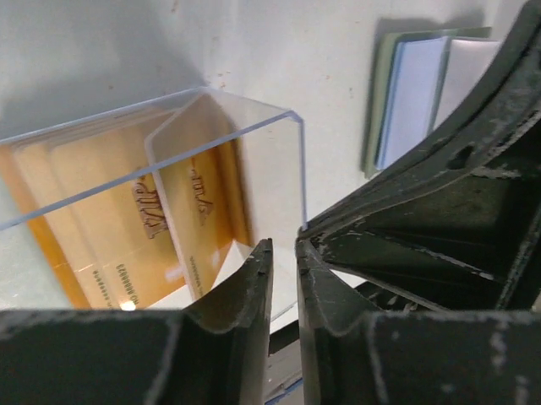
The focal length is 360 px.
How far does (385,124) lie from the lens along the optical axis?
0.261m

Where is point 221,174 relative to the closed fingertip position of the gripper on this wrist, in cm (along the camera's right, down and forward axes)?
(-2.7, -3.1, 1.0)

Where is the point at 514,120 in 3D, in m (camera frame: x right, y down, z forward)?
(0.063, -0.021, 0.090)

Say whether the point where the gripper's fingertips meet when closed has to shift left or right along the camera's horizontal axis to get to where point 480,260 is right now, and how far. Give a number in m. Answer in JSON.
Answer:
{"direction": "right", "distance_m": 0.068}

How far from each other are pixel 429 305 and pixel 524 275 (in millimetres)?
38

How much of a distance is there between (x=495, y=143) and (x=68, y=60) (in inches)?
5.61

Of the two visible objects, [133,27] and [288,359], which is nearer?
[133,27]

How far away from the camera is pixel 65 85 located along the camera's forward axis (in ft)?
0.443

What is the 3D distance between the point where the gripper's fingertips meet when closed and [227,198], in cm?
3.6

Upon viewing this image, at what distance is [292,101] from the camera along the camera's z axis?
0.207 metres

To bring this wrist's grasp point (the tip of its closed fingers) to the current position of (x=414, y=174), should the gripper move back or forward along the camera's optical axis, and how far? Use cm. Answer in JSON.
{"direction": "back", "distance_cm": 2.9}

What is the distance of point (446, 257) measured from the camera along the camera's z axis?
0.125m

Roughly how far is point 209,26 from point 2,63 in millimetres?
79

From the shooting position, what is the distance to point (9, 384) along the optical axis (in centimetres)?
3.1

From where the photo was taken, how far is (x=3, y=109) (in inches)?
4.99

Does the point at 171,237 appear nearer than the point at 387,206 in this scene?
No

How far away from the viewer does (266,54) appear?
185 mm

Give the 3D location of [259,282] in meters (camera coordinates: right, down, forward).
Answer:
(-0.003, 0.022, 0.099)

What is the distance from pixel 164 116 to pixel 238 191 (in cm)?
4.4

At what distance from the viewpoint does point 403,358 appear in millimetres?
30

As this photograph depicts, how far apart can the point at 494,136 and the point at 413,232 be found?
0.155 ft

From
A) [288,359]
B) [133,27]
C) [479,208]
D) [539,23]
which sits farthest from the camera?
[288,359]

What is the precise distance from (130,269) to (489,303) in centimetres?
14.7

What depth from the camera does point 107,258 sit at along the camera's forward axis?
16.1cm

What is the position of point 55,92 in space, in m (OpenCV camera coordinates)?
(-0.077, -0.040, 0.134)

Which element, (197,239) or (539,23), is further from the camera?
(197,239)

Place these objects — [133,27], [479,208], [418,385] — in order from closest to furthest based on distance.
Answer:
[418,385] → [479,208] → [133,27]
